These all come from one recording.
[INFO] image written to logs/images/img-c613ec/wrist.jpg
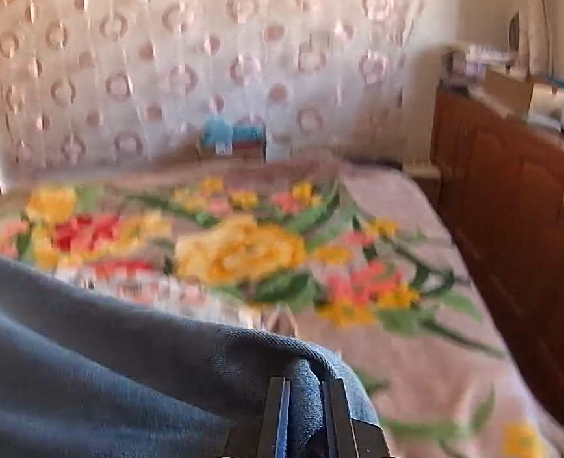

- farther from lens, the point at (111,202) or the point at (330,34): The point at (330,34)
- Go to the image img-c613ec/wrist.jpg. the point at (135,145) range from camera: 1.9 m
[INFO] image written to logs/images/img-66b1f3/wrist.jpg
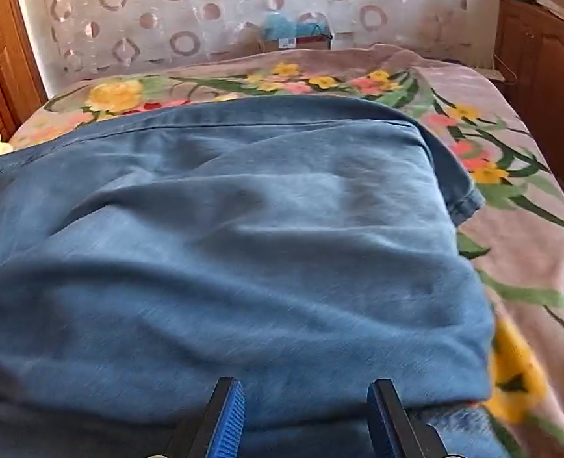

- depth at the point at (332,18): 1.7 m
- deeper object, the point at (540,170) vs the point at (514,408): The point at (540,170)
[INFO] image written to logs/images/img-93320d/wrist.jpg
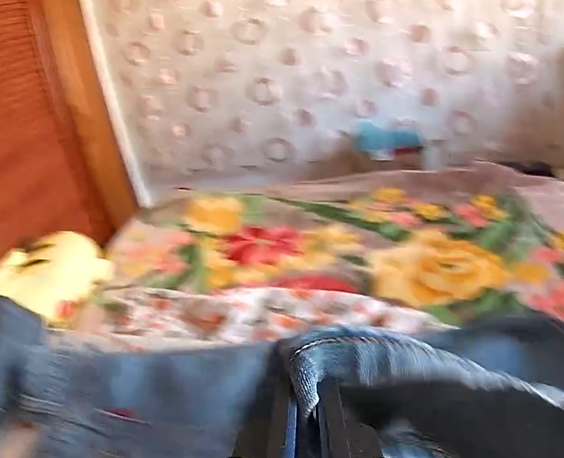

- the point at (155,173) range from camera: 2.2 m
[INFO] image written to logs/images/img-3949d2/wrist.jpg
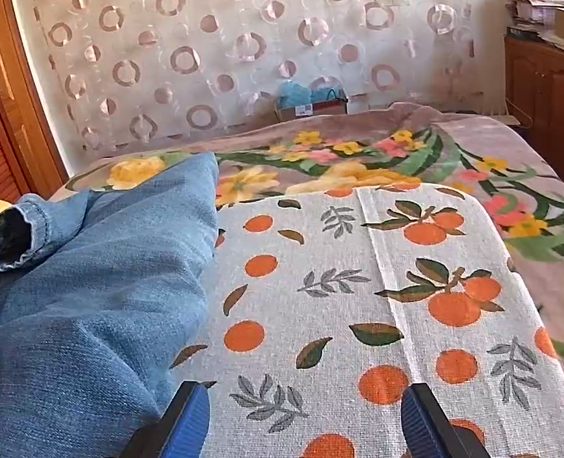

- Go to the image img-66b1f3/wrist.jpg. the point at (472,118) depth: 0.8 m
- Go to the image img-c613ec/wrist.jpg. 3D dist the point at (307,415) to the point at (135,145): 2.0 m
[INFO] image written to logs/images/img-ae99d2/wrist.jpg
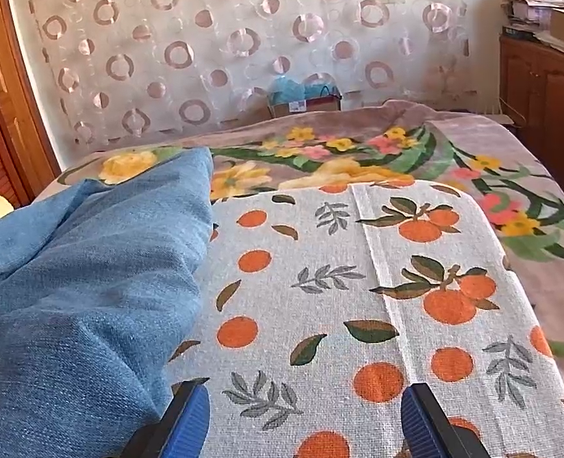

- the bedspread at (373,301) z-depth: 0.2 m
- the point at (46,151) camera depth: 1.9 m
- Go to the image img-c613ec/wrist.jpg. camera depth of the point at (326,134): 1.9 m
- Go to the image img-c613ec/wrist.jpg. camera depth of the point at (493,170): 1.4 m
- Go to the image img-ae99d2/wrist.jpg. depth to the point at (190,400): 0.1 m
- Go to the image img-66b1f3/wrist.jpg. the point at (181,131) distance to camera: 0.3 m
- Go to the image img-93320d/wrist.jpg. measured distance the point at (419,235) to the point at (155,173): 1.7 m
